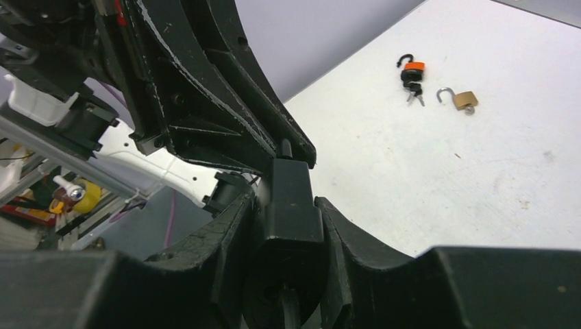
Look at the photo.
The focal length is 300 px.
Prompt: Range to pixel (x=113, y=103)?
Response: 59.0 cm

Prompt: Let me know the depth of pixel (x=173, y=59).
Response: 14.3 cm

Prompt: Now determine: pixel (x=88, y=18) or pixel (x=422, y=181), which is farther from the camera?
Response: pixel (x=422, y=181)

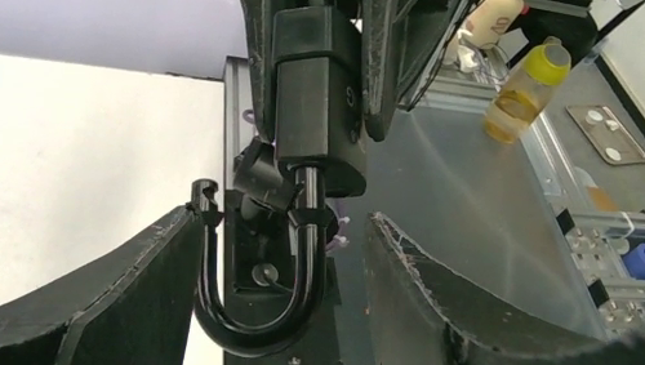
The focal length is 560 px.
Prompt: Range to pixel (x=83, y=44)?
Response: 83.3 cm

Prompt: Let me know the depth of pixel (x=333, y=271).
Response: 70.5 cm

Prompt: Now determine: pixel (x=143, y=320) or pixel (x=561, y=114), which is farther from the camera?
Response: pixel (x=561, y=114)

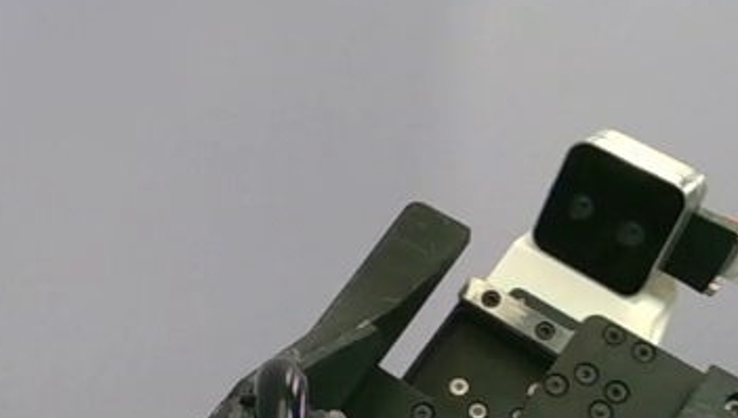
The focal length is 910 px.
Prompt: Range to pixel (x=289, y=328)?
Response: 85.7 cm

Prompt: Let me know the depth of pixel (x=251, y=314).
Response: 86.4 cm

